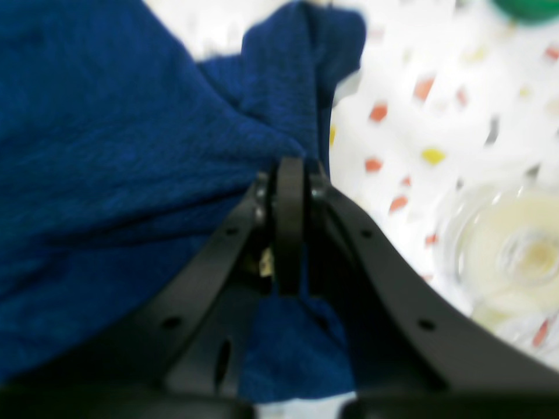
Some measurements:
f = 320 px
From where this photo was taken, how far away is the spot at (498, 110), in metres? ~0.147 m
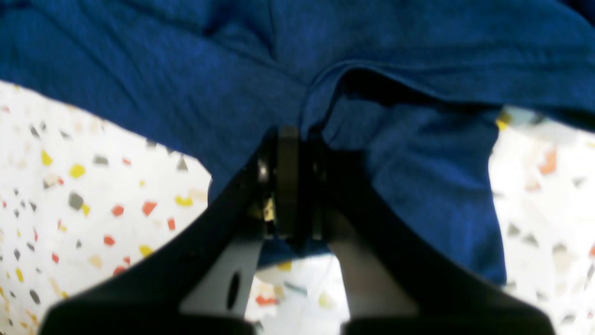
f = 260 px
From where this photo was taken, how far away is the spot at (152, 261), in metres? ~0.054 m
